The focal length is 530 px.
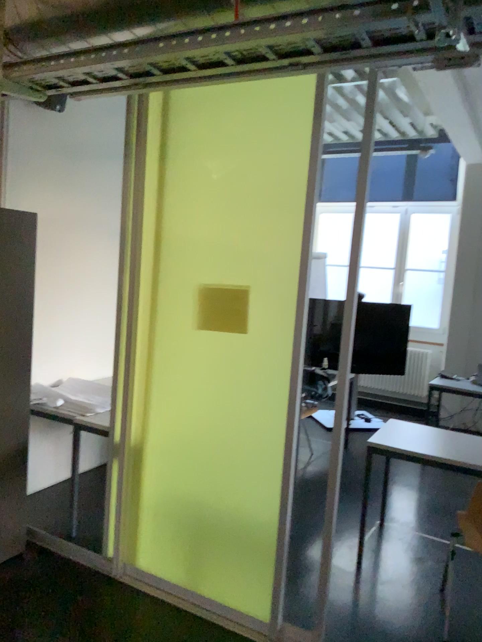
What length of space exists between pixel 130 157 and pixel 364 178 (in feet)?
3.87

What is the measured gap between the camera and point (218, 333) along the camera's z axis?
98.7 inches

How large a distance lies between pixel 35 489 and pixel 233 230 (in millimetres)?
2619

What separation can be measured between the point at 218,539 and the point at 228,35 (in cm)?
214

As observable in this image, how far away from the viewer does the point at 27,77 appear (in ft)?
6.72

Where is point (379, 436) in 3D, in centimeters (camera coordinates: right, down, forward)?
(84, 74, 321)

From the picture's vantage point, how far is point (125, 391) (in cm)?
276

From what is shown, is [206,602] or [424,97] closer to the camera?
[206,602]

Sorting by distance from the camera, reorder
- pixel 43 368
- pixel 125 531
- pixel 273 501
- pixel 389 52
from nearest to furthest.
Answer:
pixel 389 52
pixel 273 501
pixel 125 531
pixel 43 368

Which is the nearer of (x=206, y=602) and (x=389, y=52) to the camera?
(x=389, y=52)

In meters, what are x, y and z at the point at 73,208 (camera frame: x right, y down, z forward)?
(-1.21, -0.77, 3.86)

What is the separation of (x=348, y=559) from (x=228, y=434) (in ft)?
4.36

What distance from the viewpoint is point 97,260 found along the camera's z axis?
423 cm

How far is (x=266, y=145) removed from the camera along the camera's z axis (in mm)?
2355

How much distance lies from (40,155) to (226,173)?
1.67 meters

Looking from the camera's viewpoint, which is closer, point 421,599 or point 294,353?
point 294,353

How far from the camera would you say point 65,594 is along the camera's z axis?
2637mm

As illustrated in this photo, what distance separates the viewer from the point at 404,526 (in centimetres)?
362

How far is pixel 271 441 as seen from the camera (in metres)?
2.39

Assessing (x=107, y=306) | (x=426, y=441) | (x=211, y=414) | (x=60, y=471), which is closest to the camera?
(x=211, y=414)

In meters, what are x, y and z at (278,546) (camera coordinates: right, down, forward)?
(0.17, 1.05, 2.39)

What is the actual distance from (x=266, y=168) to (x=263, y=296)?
57 centimetres

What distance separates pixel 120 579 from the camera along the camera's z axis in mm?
2771
